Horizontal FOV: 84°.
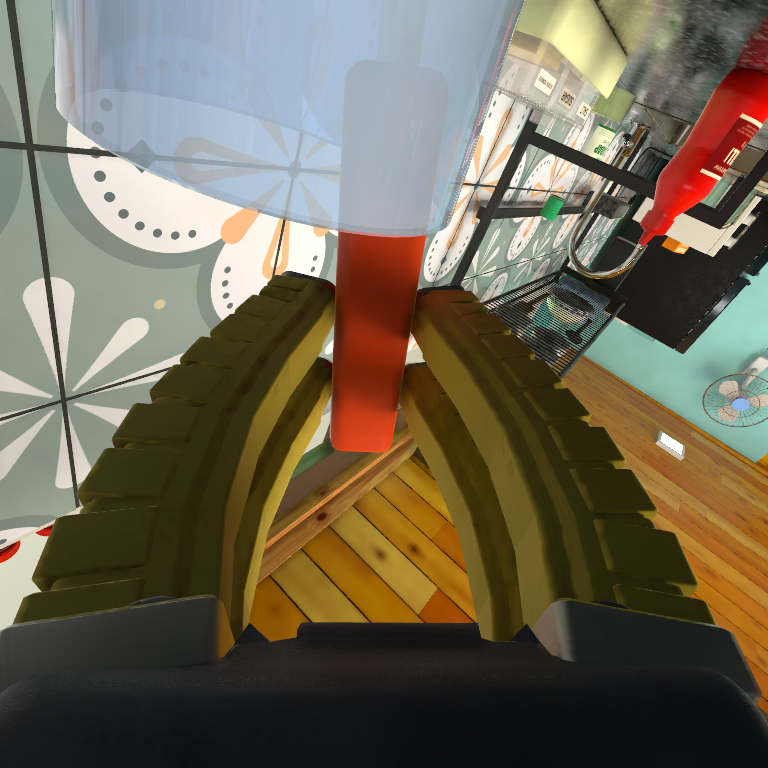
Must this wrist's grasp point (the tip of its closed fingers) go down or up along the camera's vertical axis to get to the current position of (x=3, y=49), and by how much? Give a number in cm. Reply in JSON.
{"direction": "up", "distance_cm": 19.0}

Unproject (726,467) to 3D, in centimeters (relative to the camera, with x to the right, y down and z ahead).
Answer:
(251.6, 61.3, 313.8)

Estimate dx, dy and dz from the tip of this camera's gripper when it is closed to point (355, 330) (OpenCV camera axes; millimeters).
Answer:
(-4, -3, -18)

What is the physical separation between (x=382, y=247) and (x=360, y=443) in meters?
0.07

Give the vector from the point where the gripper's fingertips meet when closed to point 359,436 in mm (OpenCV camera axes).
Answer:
(-4, 32, 9)

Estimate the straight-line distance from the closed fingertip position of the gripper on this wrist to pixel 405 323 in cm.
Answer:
2.2

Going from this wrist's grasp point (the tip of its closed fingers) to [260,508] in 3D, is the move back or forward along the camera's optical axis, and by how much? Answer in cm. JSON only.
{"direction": "back", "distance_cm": 4.3}

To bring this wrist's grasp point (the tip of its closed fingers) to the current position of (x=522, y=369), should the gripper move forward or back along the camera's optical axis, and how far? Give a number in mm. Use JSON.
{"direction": "back", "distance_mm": 42}

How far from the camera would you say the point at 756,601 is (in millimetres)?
2135

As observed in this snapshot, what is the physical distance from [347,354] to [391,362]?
0.56 inches

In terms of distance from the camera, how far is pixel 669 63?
483mm

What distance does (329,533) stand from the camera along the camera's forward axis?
157.4cm

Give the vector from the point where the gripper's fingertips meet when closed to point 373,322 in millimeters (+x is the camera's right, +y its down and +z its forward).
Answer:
(2, -5, -20)

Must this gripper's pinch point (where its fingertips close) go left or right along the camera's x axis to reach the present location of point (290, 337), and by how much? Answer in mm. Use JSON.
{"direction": "left", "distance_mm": 18}

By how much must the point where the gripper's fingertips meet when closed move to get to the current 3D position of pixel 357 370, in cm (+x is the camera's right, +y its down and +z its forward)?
(-0.3, 0.9, -0.9)

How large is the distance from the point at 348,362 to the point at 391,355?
0.01m

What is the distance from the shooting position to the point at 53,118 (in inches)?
11.69

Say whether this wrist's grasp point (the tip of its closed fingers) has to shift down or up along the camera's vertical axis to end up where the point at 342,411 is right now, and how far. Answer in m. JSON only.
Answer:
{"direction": "down", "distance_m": 0.023}

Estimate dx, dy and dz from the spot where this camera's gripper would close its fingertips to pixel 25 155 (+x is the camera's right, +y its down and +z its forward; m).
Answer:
(-0.244, -0.146, 0.151)

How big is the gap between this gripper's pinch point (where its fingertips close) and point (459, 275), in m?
0.84
